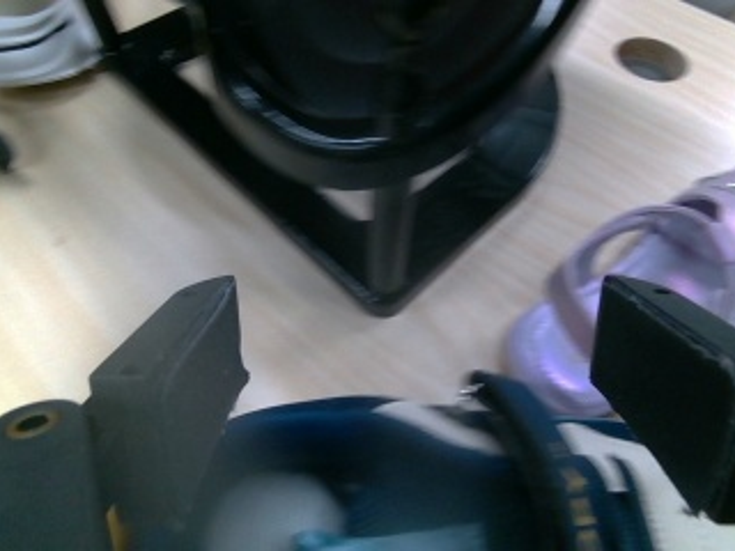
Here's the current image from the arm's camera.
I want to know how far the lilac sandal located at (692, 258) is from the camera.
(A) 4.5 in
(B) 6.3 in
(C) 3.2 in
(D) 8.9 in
(D) 8.9 in
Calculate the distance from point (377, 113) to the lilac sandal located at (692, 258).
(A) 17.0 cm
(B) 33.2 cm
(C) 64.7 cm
(A) 17.0 cm
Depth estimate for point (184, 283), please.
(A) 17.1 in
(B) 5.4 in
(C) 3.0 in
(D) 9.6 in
(D) 9.6 in
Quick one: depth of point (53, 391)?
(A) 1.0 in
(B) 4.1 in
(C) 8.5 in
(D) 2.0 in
(C) 8.5 in
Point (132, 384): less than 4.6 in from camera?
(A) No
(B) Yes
(B) Yes
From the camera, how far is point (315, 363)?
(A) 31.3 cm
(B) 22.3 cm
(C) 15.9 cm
(B) 22.3 cm
